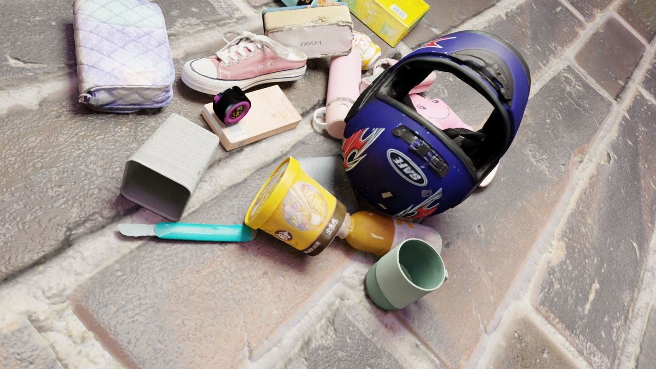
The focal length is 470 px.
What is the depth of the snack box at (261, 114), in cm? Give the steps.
Edge pixels: (212, 129), (290, 101)
True size across the view ≈ 14.3 cm
Apparent size = sqrt((290 - 212)^2 + (129 - 101)^2) = 83 px
Distance = focal length * true size / apparent size = 470 * 14.3 / 83 = 81.0 cm
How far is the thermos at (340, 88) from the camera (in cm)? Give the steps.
Edge pixels: (355, 50), (328, 134)
True size across the view ≈ 17.2 cm
Apparent size = sqrt((355 - 328)^2 + (134 - 50)^2) = 88 px
Distance = focal length * true size / apparent size = 470 * 17.2 / 88 = 91.9 cm
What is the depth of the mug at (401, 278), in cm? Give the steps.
Edge pixels: (371, 299), (439, 254)
True size across the view ≈ 12.7 cm
Apparent size = sqrt((439 - 371)^2 + (299 - 254)^2) = 82 px
Distance = focal length * true size / apparent size = 470 * 12.7 / 82 = 72.8 cm
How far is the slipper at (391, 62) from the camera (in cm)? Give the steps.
Edge pixels: (361, 78), (434, 81)
True size across the view ≈ 15.1 cm
Apparent size = sqrt((434 - 361)^2 + (81 - 78)^2) = 73 px
Distance = focal length * true size / apparent size = 470 * 15.1 / 73 = 97.2 cm
